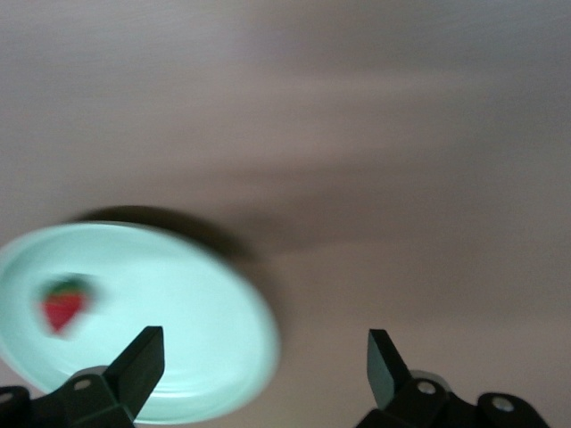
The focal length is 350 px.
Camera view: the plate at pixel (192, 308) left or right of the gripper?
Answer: left
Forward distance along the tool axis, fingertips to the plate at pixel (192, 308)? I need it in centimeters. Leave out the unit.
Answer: 8.7
